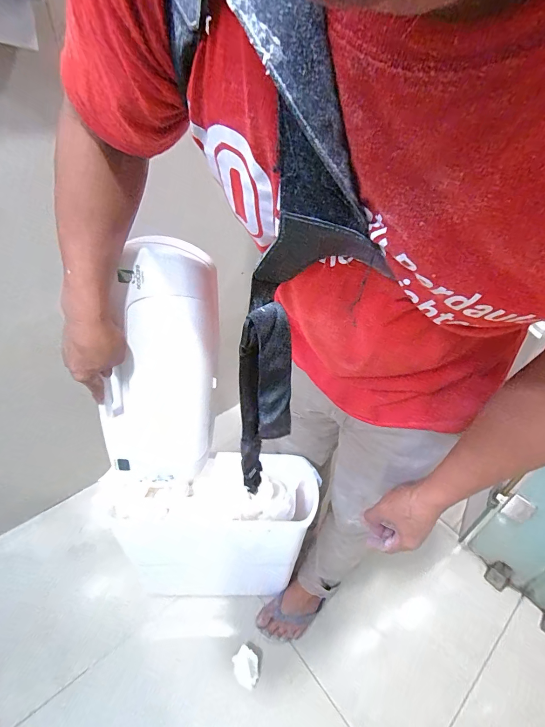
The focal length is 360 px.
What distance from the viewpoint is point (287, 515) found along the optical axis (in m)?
0.71

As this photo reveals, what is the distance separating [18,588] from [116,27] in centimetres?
115.8

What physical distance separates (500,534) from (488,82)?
1141mm

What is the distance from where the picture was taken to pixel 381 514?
1.624ft

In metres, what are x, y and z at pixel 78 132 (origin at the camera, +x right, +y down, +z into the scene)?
(-0.198, -0.235, 0.362)

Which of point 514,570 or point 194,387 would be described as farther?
point 514,570

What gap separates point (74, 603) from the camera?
2.979ft

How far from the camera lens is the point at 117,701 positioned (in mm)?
783

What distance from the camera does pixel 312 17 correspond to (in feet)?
0.51

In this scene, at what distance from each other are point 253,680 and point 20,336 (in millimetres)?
1186

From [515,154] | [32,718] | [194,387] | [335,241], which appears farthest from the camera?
[32,718]

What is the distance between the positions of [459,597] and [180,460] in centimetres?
92.5

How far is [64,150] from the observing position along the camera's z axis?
371mm

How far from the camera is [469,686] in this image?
0.85m

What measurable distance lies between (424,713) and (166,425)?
0.92m

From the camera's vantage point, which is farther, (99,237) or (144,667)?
(144,667)

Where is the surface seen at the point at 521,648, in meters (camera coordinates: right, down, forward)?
(0.657, 0.751, 0.937)

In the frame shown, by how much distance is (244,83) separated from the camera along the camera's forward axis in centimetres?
20.2

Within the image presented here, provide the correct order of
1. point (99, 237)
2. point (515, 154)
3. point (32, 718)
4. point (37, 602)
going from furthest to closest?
1. point (37, 602)
2. point (32, 718)
3. point (99, 237)
4. point (515, 154)

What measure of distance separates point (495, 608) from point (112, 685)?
0.98 m

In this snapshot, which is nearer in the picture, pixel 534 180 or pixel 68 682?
pixel 534 180

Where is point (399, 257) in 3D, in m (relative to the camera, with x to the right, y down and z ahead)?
(0.076, -0.064, 0.214)

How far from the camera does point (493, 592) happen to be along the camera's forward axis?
3.235 ft
